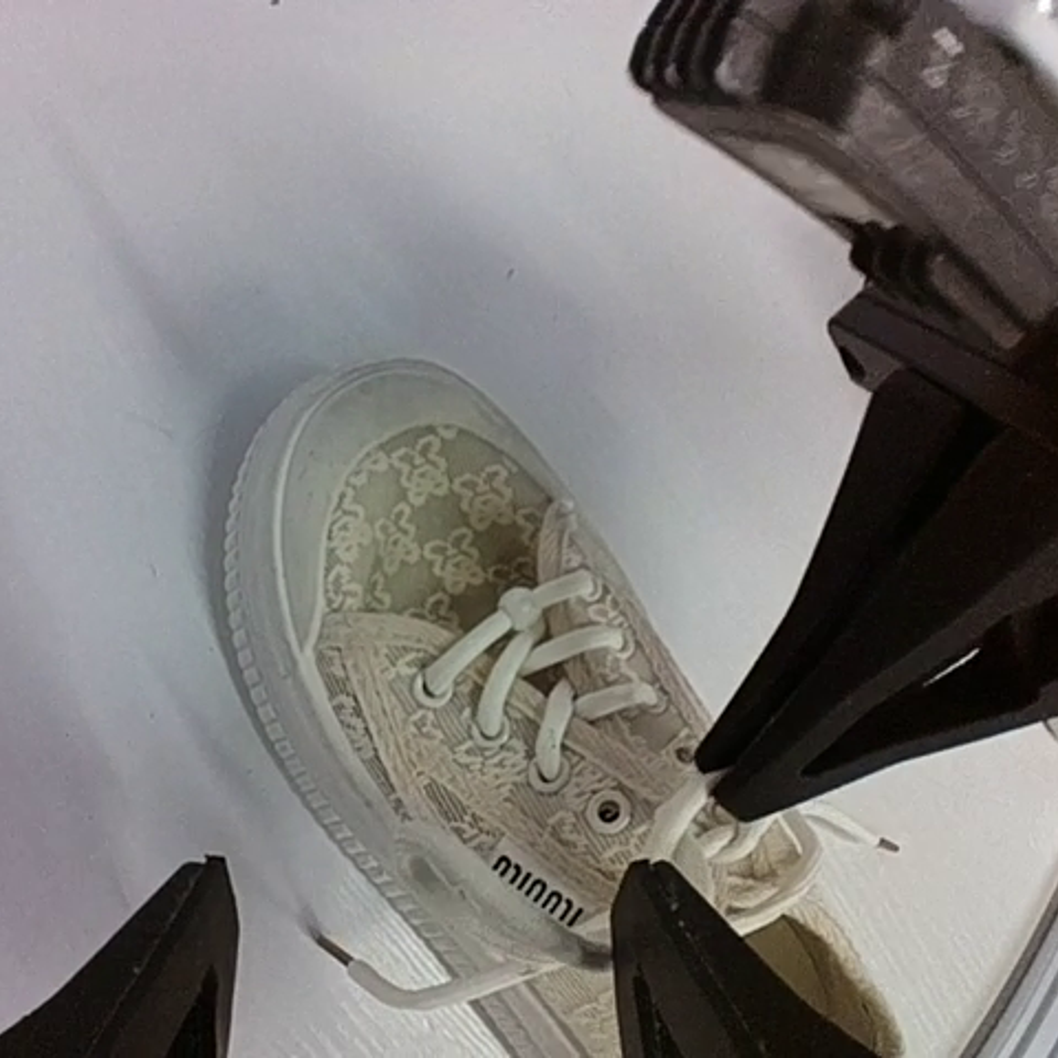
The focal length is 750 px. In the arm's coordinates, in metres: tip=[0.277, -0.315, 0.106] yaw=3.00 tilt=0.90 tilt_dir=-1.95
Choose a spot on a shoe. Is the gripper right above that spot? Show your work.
Shoe: at (470, 699)
Spot straight below the gripper: (330, 863)
Offset right in the picture ≈ 0.022 m
Offset up in the picture ≈ 0.038 m
Picture right, in the arm's axes = (cos(yaw), sin(yaw)) = (cos(3.00), sin(3.00)) = (-0.990, 0.141)
Picture up, in the arm's axes = (-sin(yaw), cos(yaw)) = (-0.141, -0.990)
Move = offset right · picture right + offset up · picture up = 0.022 · (-0.990, 0.141) + 0.038 · (-0.141, -0.990) = (-0.027, -0.035) m
New position = tip + move = (0.277, -0.315) + (-0.027, -0.035) = (0.250, -0.350) m
Length of the move = √((-0.027)² + (-0.035)²) = 0.044 m
Lined up (within 0.02 m)? 0.044 ≥ 0.02, so no
